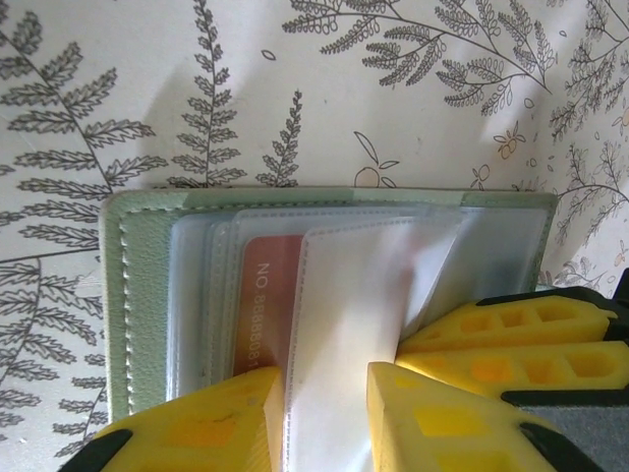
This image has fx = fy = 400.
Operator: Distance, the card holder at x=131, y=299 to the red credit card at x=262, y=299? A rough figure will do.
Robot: 1 inch
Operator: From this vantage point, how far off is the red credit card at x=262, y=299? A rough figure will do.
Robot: 4 inches
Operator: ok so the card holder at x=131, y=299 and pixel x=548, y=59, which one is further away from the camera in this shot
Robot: pixel x=548, y=59
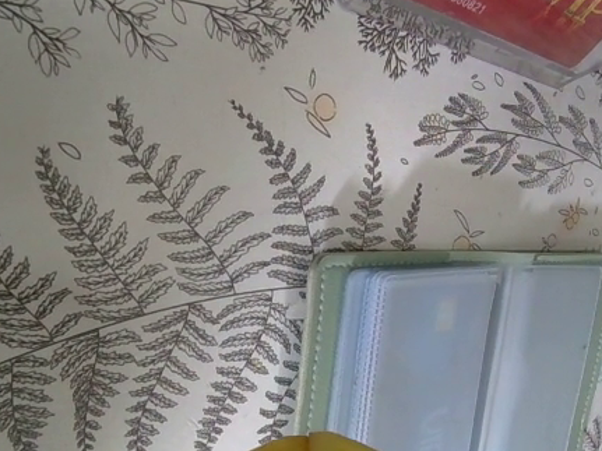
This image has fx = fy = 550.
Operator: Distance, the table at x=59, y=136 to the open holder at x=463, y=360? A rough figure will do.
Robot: 5 inches
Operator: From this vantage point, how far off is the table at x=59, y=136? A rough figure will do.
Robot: 5 inches
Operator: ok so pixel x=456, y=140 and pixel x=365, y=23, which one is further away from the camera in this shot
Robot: pixel x=456, y=140
